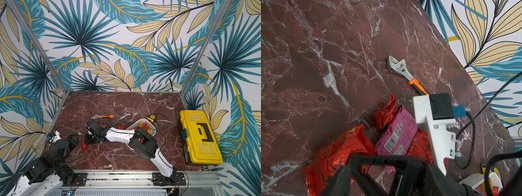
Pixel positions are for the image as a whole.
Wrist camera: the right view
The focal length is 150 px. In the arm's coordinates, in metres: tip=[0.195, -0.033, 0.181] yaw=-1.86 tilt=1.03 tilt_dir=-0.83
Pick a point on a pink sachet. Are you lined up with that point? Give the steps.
Pink sachet: pixel (397, 135)
Where the gripper would land, going straight down: (306, 157)
Gap right in the picture: about 0.145 m
Gap up in the picture: about 0.031 m
Picture right, in the arm's axes = (cos(yaw), sin(yaw)) = (cos(-1.86), sin(-1.86)) = (-0.285, -0.958)
Picture up, in the arm's axes = (-sin(yaw), cos(yaw)) = (0.958, -0.285)
Move = gap right * picture right + gap up * picture up = 0.145 * (-0.285, -0.958) + 0.031 * (0.958, -0.285) = (-0.012, -0.148) m
Goal = tip + move = (0.195, -0.033) + (-0.012, -0.148) = (0.183, -0.181) m
Distance to move = sqrt((-0.012)^2 + (-0.148)^2) = 0.148 m
Lined up (within 0.02 m)? 0.148 >= 0.02, so no
